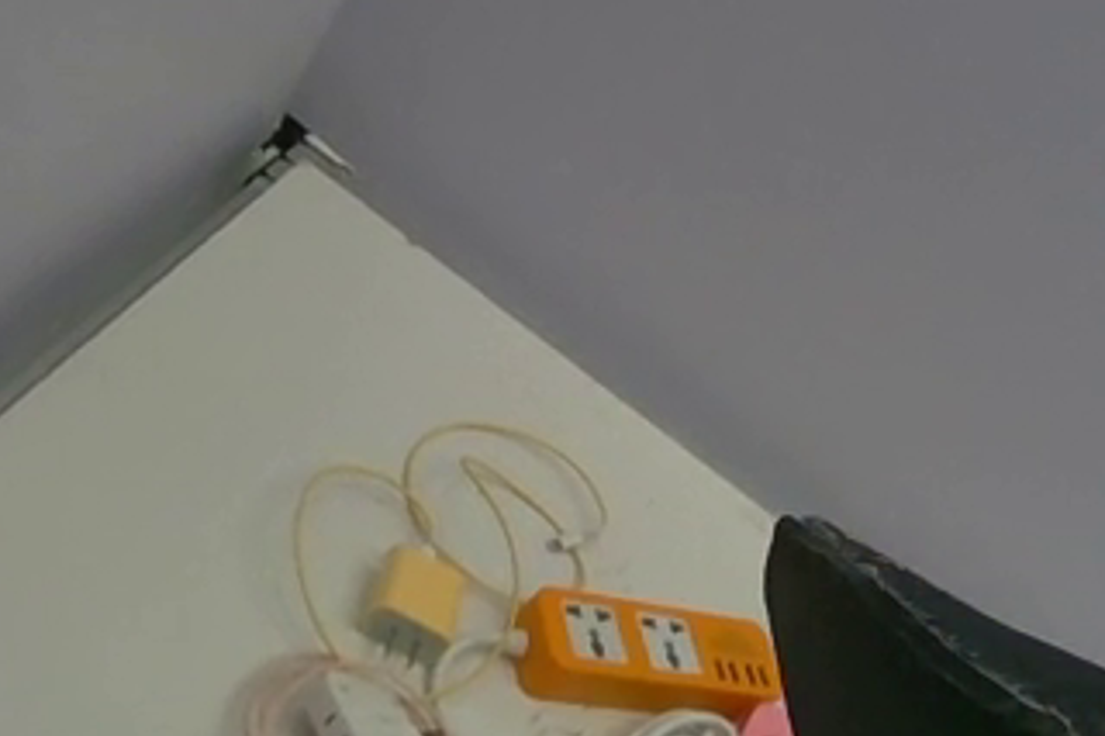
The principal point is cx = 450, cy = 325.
Question: What is the position of the orange power strip in inches, measured from the camera along the axes x right, y down, z forward?
Answer: 3.0, 6.5, 26.9

Question: Relative to the camera, what is the 3D location of the yellow plug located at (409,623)? Give three values in inches along the axes x right, y down, z forward.
Answer: -0.8, 5.6, 25.3

